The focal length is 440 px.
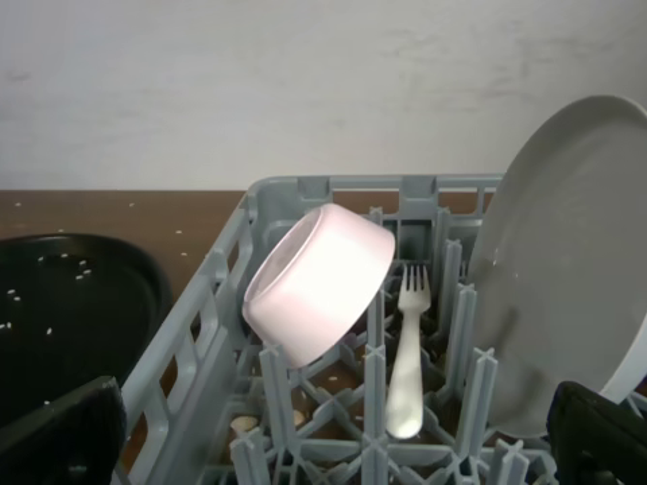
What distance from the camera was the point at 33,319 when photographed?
1.315 feet

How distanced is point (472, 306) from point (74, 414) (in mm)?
222

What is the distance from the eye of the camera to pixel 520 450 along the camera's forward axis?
231 millimetres

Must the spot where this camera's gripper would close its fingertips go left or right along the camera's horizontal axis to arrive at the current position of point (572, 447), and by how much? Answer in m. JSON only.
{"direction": "right", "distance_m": 0.048}

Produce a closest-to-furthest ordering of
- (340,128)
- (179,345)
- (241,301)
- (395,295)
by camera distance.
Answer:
(179,345) < (241,301) < (395,295) < (340,128)

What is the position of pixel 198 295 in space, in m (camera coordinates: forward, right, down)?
(0.255, -0.072, 0.031)

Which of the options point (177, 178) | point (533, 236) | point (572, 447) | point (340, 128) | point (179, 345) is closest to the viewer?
point (572, 447)

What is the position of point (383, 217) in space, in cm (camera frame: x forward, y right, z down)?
(40.7, 5.6, -2.3)

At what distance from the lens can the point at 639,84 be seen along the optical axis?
1.697 ft

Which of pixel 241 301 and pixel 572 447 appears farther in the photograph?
pixel 241 301

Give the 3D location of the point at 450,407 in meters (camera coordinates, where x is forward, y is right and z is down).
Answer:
(0.284, 0.083, 0.108)

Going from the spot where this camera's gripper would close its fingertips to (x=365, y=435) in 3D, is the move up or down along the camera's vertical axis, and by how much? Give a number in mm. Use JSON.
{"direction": "down", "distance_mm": 75}

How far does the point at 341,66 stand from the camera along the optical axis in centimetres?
55.4

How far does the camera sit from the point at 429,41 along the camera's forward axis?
1.726 ft

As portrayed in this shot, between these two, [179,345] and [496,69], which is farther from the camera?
[496,69]

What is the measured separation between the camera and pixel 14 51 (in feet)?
1.968

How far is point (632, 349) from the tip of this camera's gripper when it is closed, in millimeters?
124

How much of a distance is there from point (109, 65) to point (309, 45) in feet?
0.903

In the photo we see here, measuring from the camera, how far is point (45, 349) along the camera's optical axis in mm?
365

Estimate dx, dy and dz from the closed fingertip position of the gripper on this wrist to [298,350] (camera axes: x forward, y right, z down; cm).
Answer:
(16.7, -1.6, 3.0)

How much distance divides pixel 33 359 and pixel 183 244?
0.650ft

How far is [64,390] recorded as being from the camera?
0.324m

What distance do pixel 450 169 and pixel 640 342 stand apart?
0.473 meters

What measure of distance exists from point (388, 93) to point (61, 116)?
1.550 ft

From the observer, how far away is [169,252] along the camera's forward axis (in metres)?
0.502

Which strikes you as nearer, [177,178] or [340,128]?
[340,128]

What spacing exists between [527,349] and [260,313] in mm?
163
